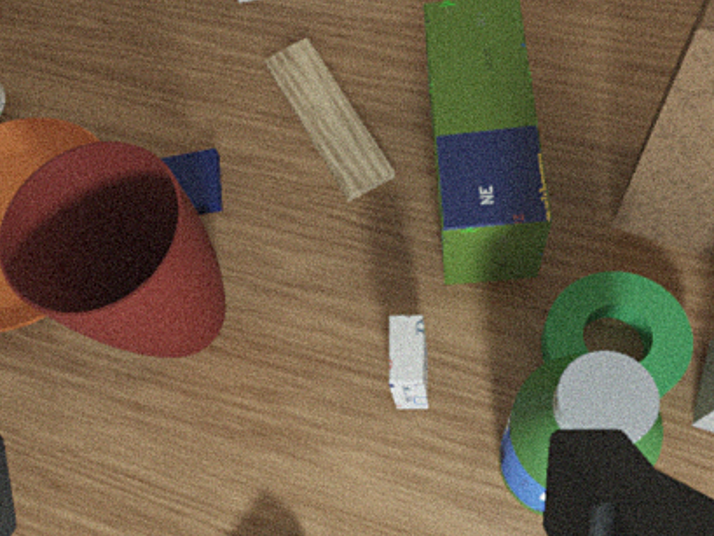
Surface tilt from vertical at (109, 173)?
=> Approx. 2°.
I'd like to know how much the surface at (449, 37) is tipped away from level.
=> Approx. 0°.
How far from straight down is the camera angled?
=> Approx. 25°.
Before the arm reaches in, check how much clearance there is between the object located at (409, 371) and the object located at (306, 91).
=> Approx. 0.094 m.
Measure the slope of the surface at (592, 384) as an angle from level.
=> Approx. 0°.
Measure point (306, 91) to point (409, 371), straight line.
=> Approx. 0.208 m.
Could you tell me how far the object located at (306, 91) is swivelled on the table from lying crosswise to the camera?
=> Approx. 62°.
